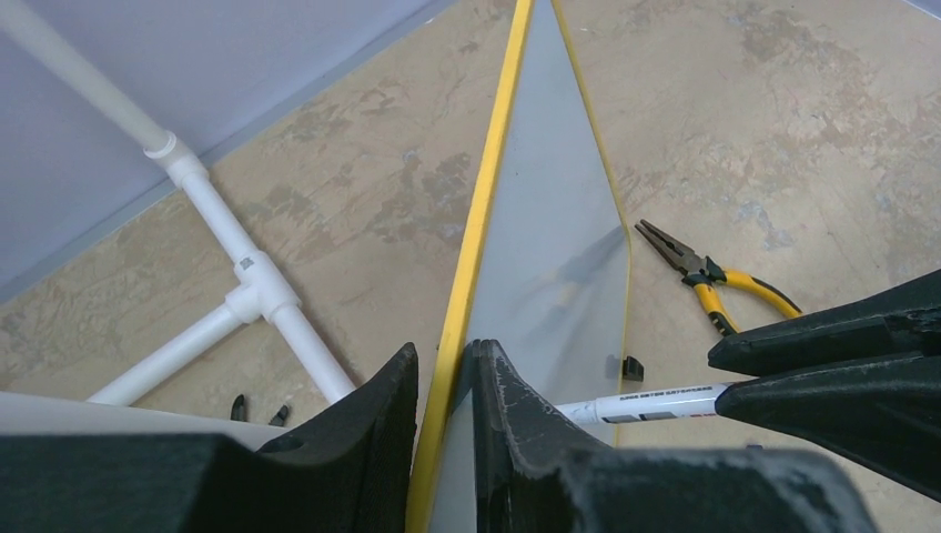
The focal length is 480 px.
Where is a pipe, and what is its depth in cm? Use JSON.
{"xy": [220, 322], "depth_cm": 41.7}
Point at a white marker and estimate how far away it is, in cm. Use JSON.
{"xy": [680, 402], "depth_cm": 15.3}
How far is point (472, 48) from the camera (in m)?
0.553
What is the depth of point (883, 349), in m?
0.133
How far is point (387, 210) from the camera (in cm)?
47.8
